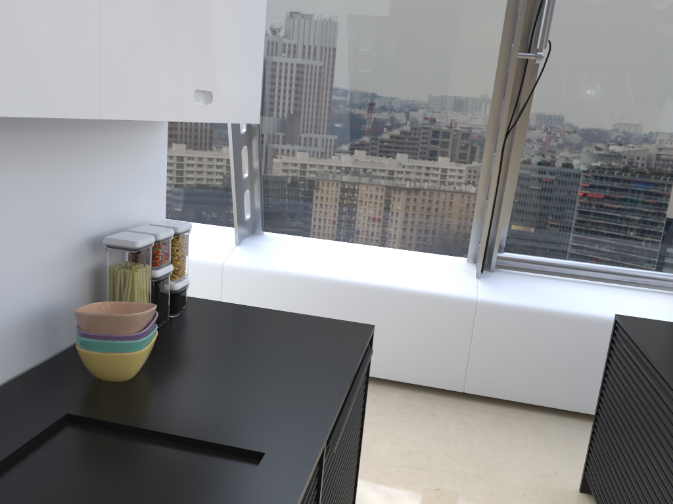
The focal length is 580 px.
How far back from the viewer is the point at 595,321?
3199mm

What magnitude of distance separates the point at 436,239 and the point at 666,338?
1.72 metres

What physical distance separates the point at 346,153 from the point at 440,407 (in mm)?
1631

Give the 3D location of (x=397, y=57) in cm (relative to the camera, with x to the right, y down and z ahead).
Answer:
(34, -110, 330)

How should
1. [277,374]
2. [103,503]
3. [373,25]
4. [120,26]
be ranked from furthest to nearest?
[373,25], [277,374], [120,26], [103,503]

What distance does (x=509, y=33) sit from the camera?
122 inches

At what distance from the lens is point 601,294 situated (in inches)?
133

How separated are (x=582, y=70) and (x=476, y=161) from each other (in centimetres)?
74

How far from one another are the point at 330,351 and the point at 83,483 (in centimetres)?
85

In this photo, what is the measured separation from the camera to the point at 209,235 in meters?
3.88

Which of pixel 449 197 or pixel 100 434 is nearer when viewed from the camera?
pixel 100 434

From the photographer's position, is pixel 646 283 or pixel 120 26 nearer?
pixel 120 26

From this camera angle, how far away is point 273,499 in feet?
3.59

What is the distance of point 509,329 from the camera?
10.8 feet

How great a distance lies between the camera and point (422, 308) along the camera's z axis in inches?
133

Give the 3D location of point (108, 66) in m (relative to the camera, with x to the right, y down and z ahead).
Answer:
(-0.44, -0.36, 1.13)

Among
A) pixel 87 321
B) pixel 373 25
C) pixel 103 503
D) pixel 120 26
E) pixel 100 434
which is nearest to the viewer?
pixel 103 503

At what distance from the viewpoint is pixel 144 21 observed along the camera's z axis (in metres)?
1.23

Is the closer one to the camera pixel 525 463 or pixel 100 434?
pixel 100 434

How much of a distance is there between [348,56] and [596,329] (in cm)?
207

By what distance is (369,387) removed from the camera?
3.52 metres

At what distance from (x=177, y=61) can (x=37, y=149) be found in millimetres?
422

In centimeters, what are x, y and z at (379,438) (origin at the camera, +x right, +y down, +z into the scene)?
(22, 95, 296)
